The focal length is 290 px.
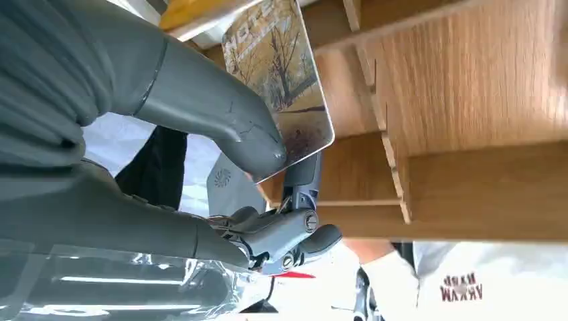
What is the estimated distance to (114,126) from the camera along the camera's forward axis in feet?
7.33

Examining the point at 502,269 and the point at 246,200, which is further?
the point at 246,200

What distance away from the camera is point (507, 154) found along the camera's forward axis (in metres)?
0.21

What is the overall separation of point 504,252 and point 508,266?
0.104 feet

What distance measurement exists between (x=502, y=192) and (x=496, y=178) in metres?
0.01

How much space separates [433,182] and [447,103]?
64 mm

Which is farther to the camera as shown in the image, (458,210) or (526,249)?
(526,249)

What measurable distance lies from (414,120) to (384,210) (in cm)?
7.4

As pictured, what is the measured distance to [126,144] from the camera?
247.7 cm

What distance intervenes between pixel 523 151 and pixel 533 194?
0.03 m

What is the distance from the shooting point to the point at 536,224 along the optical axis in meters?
0.18

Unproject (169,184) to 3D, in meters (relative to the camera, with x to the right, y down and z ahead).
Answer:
(-0.514, 0.101, 1.298)

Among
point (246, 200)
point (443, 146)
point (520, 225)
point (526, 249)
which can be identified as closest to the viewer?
point (520, 225)

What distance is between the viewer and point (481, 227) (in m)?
0.20

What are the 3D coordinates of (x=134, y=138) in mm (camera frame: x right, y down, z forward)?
(-1240, -196, 2383)

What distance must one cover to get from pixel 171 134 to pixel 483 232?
142.9cm

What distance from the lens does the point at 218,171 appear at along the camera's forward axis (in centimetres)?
134.5

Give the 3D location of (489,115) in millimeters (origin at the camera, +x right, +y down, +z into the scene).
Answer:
(138, -32, 193)

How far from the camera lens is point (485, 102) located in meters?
0.18

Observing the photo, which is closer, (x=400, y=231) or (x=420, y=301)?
(x=400, y=231)

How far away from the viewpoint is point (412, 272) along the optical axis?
775 mm

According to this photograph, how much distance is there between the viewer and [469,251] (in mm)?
708

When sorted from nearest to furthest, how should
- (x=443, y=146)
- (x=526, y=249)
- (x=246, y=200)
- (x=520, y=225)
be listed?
(x=520, y=225), (x=443, y=146), (x=526, y=249), (x=246, y=200)
